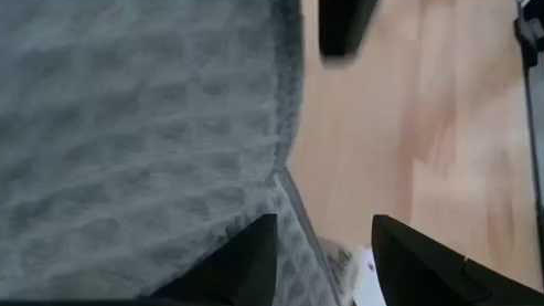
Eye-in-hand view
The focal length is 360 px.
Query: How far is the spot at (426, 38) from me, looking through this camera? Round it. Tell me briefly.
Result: Approximately 24 cm.
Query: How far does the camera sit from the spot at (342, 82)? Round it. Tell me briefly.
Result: Estimated at 17 cm.
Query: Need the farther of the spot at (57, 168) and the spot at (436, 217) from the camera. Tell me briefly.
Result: The spot at (436, 217) sits farther back.
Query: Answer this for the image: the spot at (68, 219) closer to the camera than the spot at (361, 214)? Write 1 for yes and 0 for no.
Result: 1
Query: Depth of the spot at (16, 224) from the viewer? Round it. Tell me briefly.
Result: That's 9 cm.
